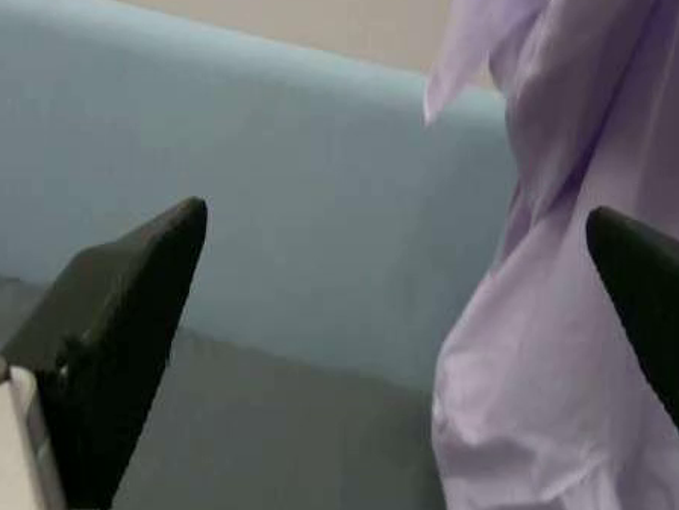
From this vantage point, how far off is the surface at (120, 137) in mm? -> Roughly 756 millimetres.
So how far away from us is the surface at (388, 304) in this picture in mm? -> 799 millimetres from the camera.
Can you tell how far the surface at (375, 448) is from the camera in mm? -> Looks like 617 millimetres.
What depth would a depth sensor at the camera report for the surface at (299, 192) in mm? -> Its depth is about 778 millimetres.
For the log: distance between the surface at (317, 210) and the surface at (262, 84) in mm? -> 167 millimetres
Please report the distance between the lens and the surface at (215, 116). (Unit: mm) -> The depth is 740 millimetres.
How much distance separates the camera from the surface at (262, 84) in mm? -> I'd say 728 millimetres.
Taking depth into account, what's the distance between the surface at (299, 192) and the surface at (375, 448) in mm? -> They're about 319 millimetres apart.
